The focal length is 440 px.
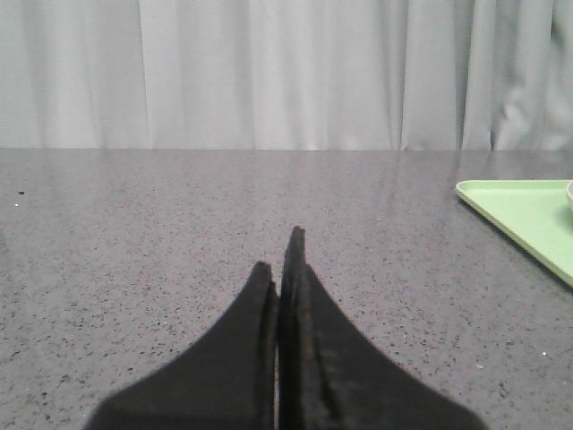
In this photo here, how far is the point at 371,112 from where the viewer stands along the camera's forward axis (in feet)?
2.499

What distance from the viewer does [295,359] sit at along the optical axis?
0.265 feet

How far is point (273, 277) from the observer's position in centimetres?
34.4

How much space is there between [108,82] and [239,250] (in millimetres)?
480

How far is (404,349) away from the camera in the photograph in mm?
264

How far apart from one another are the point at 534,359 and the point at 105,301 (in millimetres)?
278

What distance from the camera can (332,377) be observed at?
0.064 meters

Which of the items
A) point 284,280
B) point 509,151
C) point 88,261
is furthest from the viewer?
point 509,151

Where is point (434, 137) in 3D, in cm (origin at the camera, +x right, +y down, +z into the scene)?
(26.0, -10.2, 77.9)

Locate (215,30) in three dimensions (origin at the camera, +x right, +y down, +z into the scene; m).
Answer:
(-0.115, -0.263, 0.703)

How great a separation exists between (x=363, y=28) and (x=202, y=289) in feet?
1.796

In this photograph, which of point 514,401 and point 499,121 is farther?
point 499,121

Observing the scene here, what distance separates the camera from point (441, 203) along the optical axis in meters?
0.512

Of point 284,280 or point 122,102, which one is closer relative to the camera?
point 284,280

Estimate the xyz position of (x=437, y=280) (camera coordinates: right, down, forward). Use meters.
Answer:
(0.117, 0.067, 0.343)

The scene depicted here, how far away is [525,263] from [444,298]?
10.3cm

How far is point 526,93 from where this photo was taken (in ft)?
2.502

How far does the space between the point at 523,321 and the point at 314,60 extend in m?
0.541

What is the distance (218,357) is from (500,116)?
83.1cm

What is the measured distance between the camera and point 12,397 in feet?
0.738

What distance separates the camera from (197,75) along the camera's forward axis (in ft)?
2.383

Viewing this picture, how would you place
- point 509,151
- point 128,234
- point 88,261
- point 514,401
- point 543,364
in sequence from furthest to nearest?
point 509,151 > point 128,234 > point 88,261 > point 543,364 > point 514,401

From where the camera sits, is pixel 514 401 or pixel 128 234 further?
pixel 128 234
